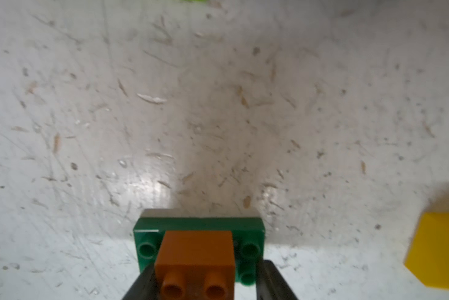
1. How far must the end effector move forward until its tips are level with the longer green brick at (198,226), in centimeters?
About 1.4 cm
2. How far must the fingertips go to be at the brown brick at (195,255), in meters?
About 0.019 m
